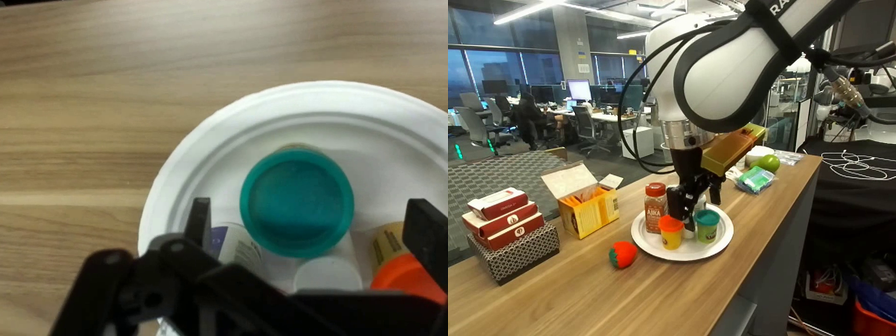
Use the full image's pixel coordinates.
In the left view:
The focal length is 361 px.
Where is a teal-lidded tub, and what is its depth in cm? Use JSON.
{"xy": [297, 203], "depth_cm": 16.1}
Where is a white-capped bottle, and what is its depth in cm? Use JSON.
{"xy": [327, 275], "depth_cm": 16.4}
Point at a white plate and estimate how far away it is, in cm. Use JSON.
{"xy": [332, 97], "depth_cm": 18.0}
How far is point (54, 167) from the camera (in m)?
0.24
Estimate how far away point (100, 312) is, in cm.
8.6
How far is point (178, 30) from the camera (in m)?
0.20
